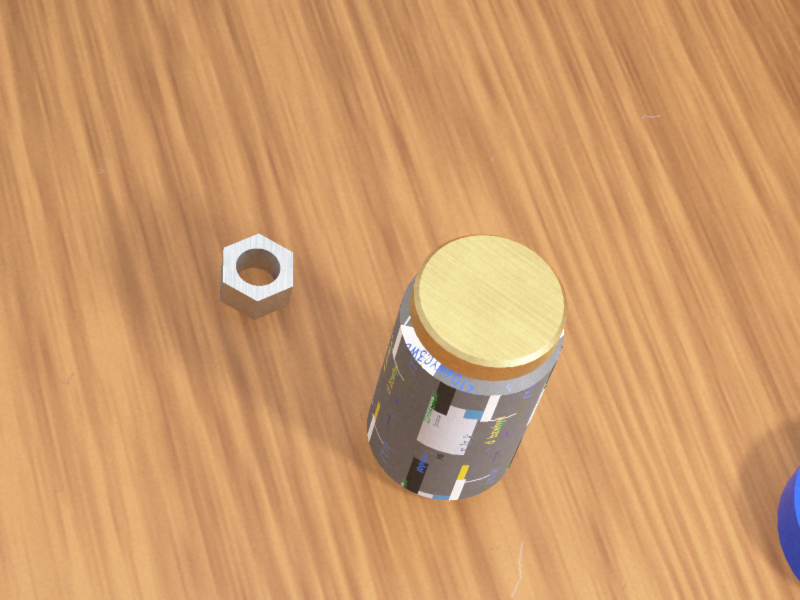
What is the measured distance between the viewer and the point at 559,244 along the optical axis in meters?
0.95

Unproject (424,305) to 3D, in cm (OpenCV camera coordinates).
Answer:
(1.0, 0.2, 77.4)

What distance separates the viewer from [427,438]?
818mm

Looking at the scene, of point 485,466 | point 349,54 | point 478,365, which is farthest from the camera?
point 349,54

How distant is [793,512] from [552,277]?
17.1 cm

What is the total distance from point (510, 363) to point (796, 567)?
194 millimetres

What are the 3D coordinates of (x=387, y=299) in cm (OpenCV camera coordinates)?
(-0.6, 0.0, 91.8)

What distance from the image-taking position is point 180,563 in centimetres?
83.1

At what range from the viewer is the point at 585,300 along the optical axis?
3.068 feet

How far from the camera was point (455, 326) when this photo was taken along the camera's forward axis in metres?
0.77

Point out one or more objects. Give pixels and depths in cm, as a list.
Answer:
- nut [262,259]: 90.9 cm

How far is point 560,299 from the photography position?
786 millimetres

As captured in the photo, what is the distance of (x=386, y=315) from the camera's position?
2.996ft

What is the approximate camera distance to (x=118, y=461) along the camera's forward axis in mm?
852

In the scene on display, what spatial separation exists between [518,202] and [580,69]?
0.311 feet

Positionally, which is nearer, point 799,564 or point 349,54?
point 799,564

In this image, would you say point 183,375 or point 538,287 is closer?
point 538,287

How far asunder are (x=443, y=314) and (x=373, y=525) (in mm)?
127
